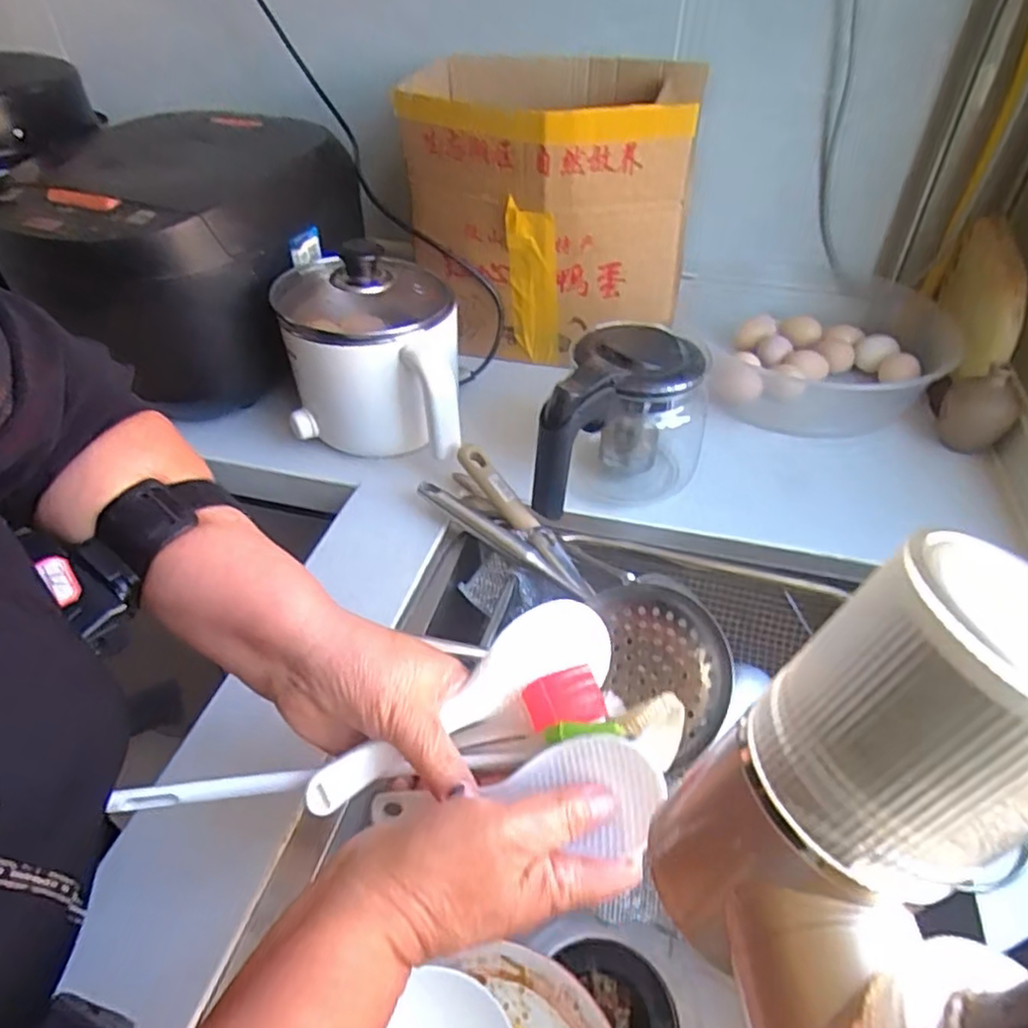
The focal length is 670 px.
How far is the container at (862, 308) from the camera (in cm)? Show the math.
Edges: (677, 325), (957, 330)
Real size ≈ 31.2 cm
Size in pixels = √((957 − 677)² + (330 − 325)²) = 280 px
Depth = focal length × real size ÷ size in pixels = 670 × 31.2 ÷ 280 = 74.7 cm
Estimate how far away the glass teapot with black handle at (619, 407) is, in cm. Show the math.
Edges: (619, 323), (619, 504)
Real size ≈ 15.6 cm
Size in pixels = 504 − 323 = 181 px
Depth = focal length × real size ÷ size in pixels = 670 × 15.6 ÷ 181 = 57.7 cm
